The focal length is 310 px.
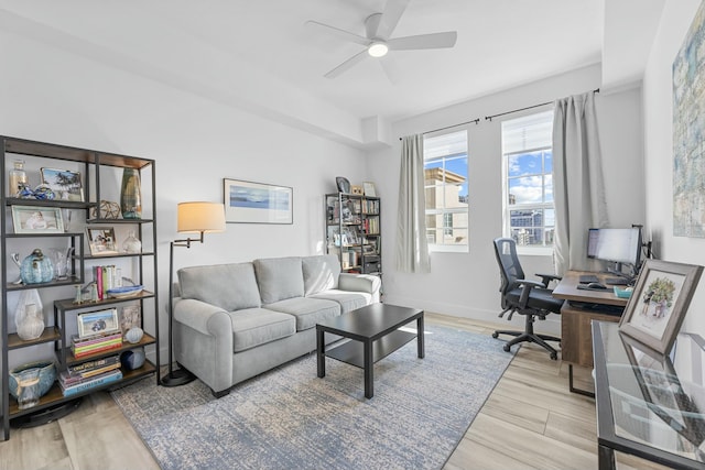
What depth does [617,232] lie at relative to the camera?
277 cm

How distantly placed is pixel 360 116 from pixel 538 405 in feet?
12.9

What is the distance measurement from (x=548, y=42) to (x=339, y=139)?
8.45 feet

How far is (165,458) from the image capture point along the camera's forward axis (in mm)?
1597

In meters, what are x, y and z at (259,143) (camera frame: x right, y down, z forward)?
(-1.09, -1.07, 3.59)

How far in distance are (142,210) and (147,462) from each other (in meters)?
1.93

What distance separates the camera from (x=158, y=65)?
98.3 inches

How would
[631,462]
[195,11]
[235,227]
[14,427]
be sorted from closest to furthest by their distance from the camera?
[631,462] < [14,427] < [195,11] < [235,227]

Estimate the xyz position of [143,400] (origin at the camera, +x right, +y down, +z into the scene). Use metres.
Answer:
(-1.46, 1.16, 2.16)

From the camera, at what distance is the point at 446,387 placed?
2.27m

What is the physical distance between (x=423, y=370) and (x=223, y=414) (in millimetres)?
1535

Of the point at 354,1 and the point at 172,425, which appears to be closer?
the point at 172,425

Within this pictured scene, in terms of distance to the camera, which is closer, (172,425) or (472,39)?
(172,425)

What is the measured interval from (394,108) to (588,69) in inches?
84.4

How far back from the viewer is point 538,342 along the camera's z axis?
2.89 meters

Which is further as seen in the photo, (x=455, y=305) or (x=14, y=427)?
(x=455, y=305)

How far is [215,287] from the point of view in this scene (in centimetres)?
276

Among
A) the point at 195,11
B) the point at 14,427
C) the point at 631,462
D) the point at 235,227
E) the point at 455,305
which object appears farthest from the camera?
the point at 455,305

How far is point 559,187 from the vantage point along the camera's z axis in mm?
3322

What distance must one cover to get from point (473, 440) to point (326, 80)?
352cm

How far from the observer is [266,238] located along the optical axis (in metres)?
3.66

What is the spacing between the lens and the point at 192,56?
2.69 meters

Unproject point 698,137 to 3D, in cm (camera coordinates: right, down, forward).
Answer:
(143, -40, 127)
